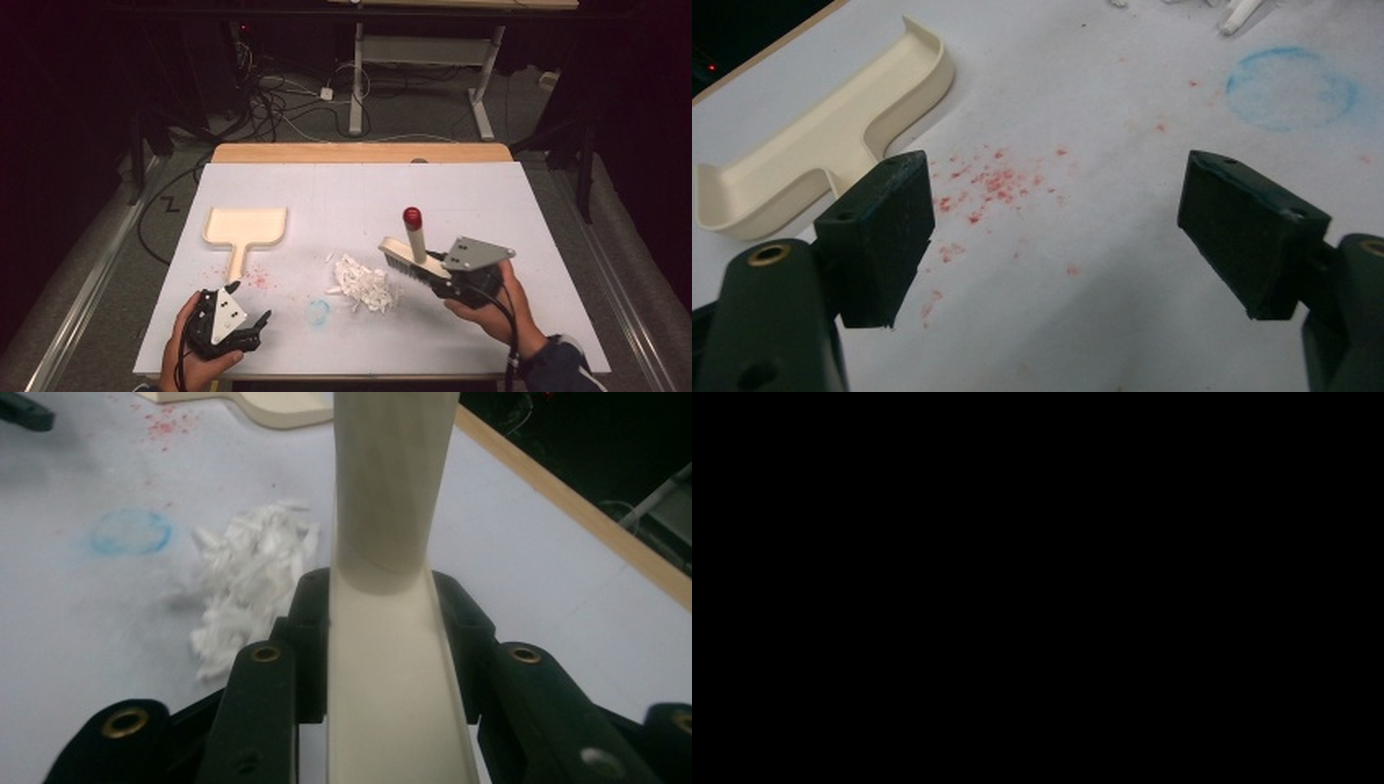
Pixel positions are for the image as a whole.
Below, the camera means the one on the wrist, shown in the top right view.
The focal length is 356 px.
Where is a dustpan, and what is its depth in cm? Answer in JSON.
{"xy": [831, 154], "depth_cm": 22.1}
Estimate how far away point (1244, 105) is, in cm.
14.9
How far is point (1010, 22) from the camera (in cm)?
24.1
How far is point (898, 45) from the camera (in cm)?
26.2
